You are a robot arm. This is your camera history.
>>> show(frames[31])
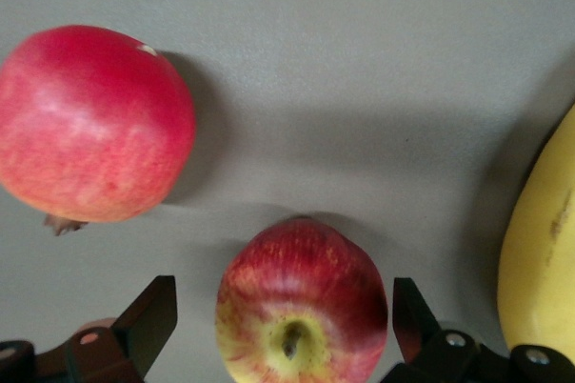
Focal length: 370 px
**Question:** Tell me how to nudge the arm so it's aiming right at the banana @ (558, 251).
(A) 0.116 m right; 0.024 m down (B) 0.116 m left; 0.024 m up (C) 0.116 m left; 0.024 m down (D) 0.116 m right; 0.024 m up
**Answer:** (D) 0.116 m right; 0.024 m up

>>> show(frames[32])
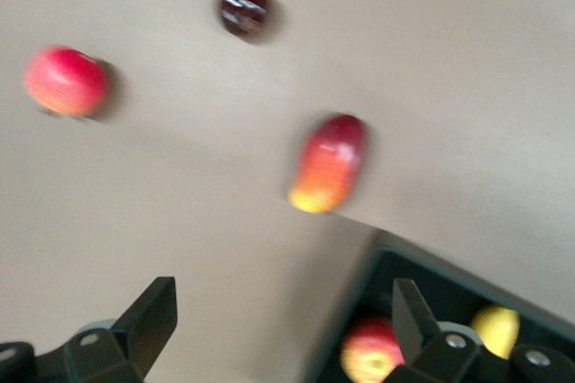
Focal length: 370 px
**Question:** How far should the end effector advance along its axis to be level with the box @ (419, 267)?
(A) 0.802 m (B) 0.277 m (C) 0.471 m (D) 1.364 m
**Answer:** (B) 0.277 m

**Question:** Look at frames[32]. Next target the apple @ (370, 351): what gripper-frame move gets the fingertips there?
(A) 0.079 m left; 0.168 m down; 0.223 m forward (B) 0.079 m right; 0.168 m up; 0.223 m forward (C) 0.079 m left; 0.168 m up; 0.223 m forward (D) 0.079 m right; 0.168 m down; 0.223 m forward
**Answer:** (D) 0.079 m right; 0.168 m down; 0.223 m forward

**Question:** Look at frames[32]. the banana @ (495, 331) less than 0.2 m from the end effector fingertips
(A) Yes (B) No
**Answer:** (B) No

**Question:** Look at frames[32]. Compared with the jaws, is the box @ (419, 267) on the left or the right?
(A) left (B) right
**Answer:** (B) right

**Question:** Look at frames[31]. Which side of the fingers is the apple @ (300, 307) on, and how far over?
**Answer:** 0.008 m right.

